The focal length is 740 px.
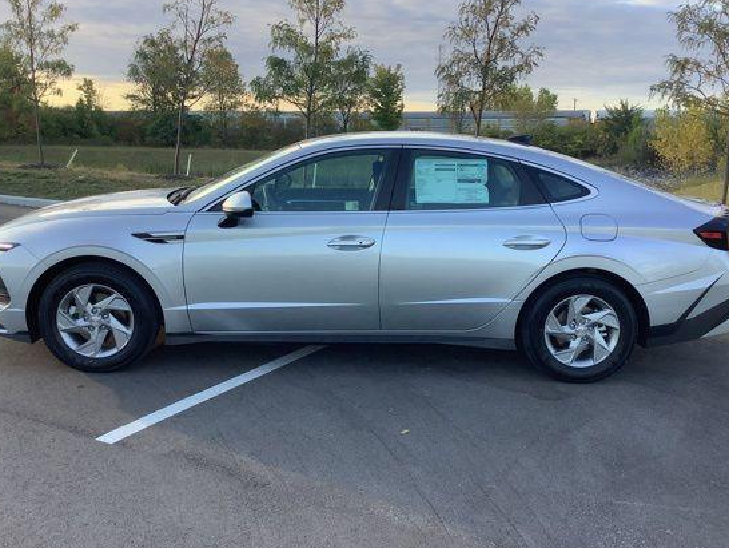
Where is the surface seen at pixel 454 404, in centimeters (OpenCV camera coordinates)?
(55, 80, 455)

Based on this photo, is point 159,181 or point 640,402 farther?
point 159,181

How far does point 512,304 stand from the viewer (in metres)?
4.82

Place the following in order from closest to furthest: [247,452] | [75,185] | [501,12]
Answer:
[247,452]
[501,12]
[75,185]

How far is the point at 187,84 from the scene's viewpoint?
17.6 m

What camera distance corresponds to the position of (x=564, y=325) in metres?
4.89

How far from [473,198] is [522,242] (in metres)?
0.44

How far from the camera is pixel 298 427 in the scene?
4.16m

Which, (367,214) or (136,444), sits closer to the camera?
(136,444)

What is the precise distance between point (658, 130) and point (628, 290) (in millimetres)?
30091

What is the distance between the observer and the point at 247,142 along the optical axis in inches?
2309

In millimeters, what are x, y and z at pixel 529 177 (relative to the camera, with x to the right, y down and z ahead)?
(1087, -638, 4911)

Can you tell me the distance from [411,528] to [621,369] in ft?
8.76

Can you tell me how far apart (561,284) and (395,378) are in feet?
4.10

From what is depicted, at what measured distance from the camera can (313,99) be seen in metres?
16.7

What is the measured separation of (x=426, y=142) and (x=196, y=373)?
2182 millimetres

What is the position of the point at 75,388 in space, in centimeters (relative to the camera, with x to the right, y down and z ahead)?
(-181, 72, 468)

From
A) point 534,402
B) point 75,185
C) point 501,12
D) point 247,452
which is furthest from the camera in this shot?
point 75,185

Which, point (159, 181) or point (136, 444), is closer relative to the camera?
point (136, 444)

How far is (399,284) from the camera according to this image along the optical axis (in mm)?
4764

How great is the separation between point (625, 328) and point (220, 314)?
2.63 metres

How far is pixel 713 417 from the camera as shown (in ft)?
14.5

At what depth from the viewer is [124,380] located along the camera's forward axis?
190 inches
